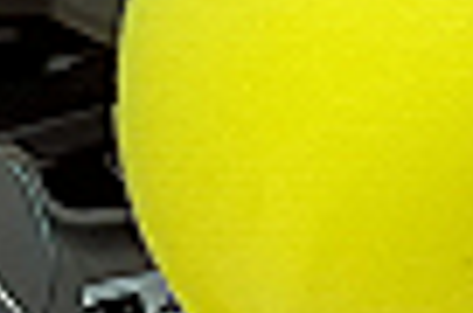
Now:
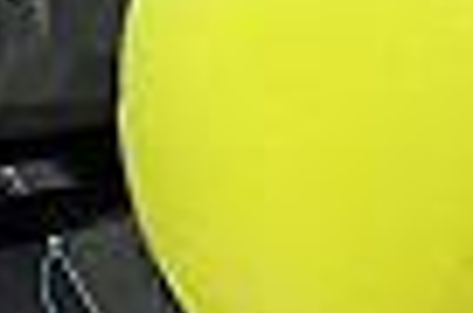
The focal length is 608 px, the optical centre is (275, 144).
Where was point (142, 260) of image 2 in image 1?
[24, 199]
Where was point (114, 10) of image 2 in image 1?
out of view
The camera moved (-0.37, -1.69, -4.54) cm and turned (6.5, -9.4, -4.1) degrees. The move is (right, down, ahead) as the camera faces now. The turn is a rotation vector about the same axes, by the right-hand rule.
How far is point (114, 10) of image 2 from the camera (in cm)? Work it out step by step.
Match in image 1: out of view, so can't triangulate
Estimated depth: about 57.3 cm
